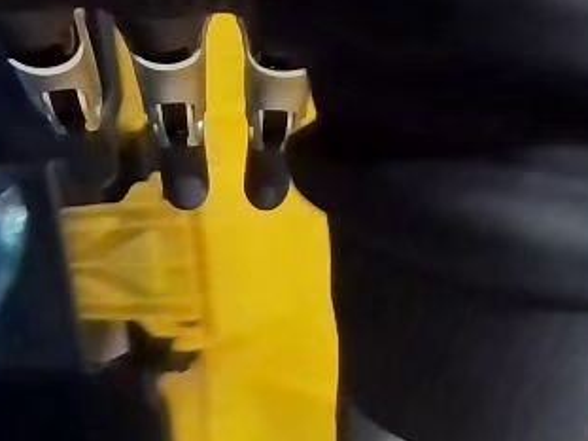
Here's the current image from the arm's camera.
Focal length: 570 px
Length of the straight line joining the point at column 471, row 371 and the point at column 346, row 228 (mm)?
24
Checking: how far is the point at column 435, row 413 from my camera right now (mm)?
77
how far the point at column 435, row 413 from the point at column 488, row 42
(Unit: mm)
48
